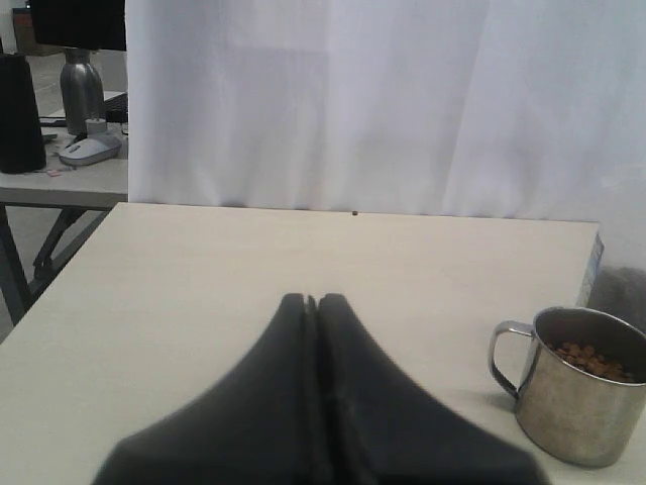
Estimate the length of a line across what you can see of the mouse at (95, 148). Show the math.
Actual size ≈ 11.4 cm
Opposite edges: (60, 160), (120, 140)
Size in the image = √((120 - 60)² + (160 - 140)²) = 63 px
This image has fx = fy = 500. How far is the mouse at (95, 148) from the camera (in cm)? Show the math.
Depth = focal length × actual size / size in the image = 500 × 11.4 / 63 = 90.5 cm
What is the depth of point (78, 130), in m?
0.96
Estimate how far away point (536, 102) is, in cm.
63.2
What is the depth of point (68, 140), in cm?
92.6
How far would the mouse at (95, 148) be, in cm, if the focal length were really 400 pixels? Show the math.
Depth = focal length × actual size / size in the image = 400 × 11.4 / 63 = 72.4 cm
